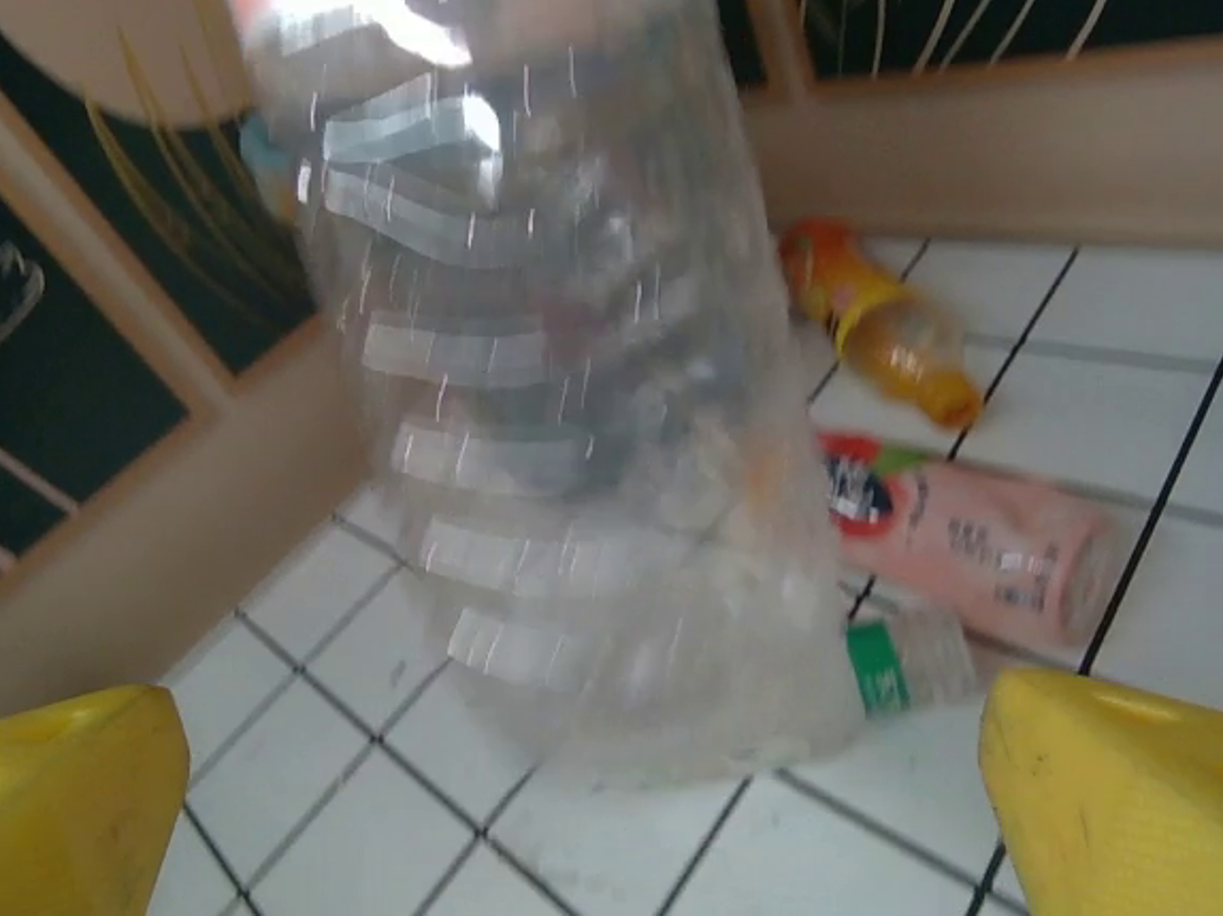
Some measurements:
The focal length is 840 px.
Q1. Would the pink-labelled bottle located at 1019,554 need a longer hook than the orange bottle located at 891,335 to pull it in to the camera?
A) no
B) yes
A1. A)

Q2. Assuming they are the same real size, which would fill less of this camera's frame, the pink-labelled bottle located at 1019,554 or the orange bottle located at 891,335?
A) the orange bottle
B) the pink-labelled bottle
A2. A)

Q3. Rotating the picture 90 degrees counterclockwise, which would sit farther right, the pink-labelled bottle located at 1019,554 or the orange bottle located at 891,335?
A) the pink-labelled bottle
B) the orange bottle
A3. A)

